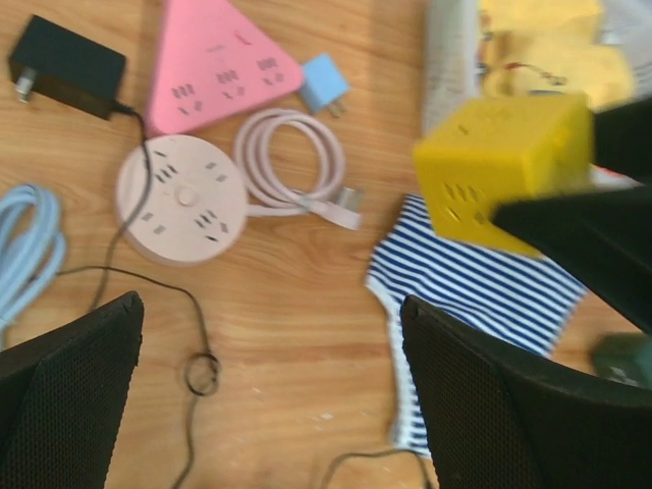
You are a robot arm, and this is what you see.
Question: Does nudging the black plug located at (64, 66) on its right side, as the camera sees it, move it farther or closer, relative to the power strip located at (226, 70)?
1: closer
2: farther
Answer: 2

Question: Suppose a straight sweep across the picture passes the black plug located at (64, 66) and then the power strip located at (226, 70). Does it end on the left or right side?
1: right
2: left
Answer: 1

